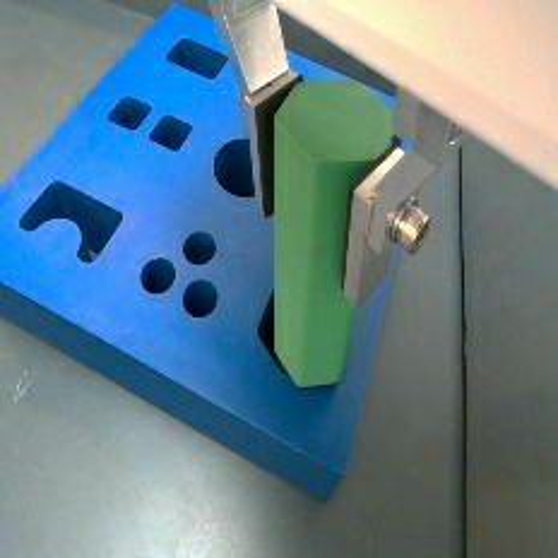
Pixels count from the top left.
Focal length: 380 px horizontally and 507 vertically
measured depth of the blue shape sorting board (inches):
8.5
